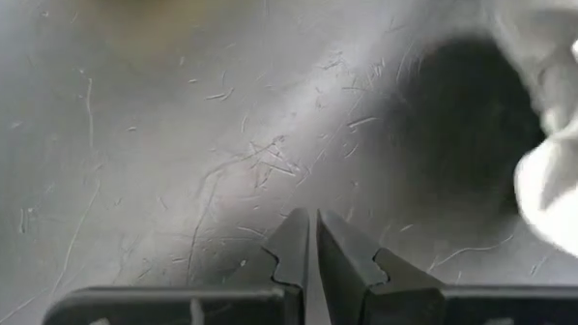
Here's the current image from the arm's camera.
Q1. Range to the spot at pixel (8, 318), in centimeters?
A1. That's 13.6 cm.

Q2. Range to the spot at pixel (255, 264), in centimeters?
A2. That's 6.6 cm.

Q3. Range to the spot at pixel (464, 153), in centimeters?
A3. That's 20.6 cm.

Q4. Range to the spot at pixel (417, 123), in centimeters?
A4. That's 20.4 cm.

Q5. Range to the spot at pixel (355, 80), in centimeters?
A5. That's 20.3 cm.

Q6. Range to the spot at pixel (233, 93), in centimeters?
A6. That's 18.4 cm.

